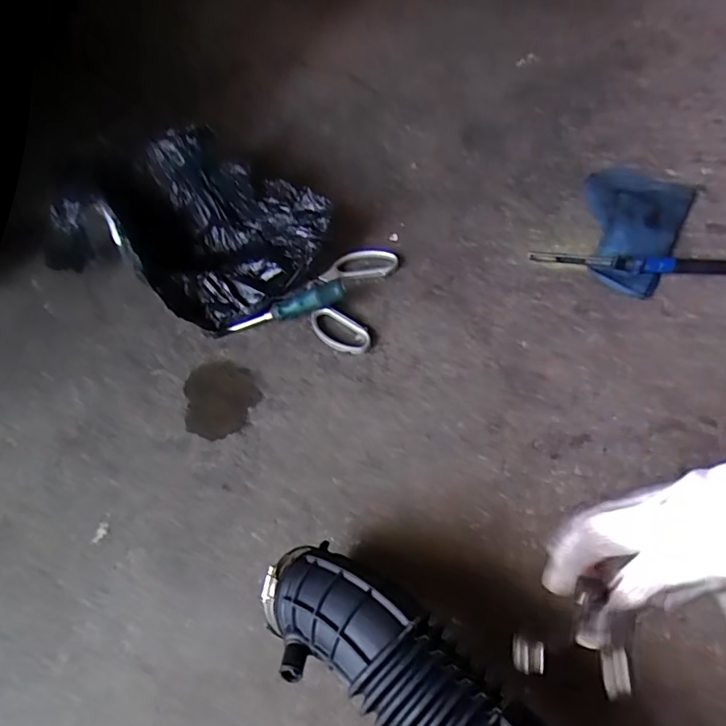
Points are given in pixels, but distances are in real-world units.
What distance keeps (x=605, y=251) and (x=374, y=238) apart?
32.8 centimetres

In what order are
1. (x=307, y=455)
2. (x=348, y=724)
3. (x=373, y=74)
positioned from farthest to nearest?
(x=373, y=74) → (x=307, y=455) → (x=348, y=724)

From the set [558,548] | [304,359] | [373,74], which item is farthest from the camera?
[373,74]

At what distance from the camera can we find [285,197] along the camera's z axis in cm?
75.7

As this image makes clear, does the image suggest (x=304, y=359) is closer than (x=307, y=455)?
No

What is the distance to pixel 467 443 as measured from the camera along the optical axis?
57.8 centimetres

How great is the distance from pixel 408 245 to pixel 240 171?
0.266 metres

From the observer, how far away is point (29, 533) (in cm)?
55.6

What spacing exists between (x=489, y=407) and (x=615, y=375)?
0.507 ft

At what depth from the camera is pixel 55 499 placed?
57.7cm

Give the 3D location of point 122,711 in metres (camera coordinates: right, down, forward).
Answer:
(-0.206, 0.299, 0.453)

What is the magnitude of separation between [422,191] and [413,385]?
395 mm

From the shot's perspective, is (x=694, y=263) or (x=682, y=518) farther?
(x=694, y=263)

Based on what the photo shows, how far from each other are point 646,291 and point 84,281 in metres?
0.783

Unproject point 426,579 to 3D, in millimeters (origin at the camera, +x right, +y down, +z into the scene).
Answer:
(60, 205, 500)

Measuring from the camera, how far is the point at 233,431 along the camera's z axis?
0.608 metres

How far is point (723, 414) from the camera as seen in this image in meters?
0.584

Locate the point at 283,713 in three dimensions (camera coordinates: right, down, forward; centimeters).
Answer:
(-6.6, 29.3, 44.3)

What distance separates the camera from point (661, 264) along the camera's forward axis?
698mm

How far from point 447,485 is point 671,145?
838 millimetres

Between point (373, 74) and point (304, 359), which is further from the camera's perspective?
point (373, 74)

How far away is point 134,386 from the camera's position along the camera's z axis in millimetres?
657

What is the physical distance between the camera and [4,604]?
51.3 centimetres
